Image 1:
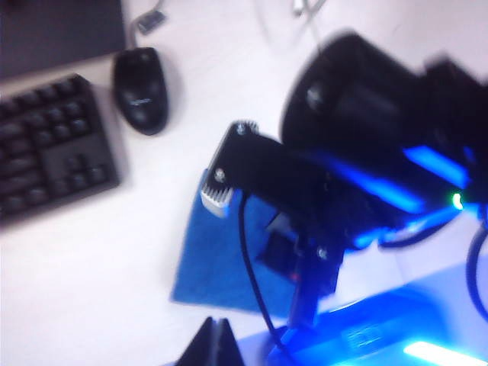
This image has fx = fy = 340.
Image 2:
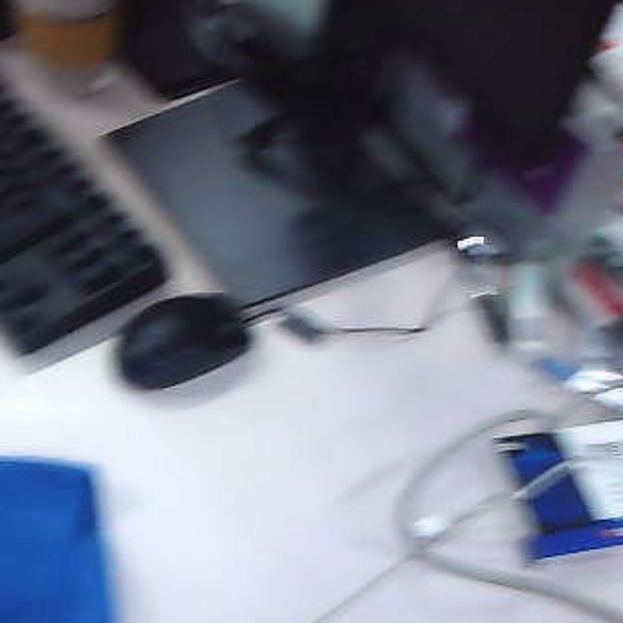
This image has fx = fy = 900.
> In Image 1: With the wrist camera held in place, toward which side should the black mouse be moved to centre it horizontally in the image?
right
